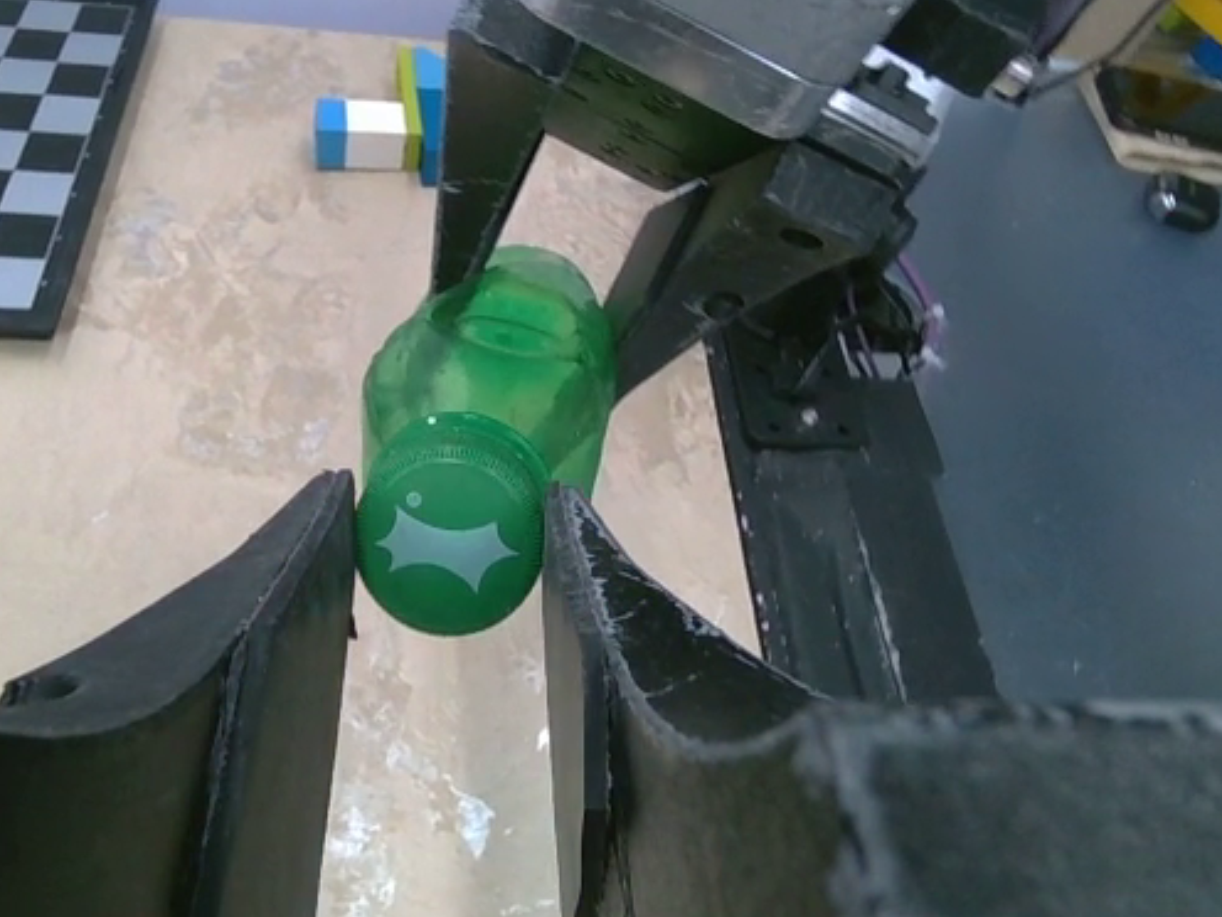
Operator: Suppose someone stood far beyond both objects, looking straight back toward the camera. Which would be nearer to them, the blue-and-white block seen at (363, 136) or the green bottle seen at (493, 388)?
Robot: The blue-and-white block
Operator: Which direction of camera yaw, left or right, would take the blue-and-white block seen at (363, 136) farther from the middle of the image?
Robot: Right
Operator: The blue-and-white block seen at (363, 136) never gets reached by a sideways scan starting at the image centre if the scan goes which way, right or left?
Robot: Right
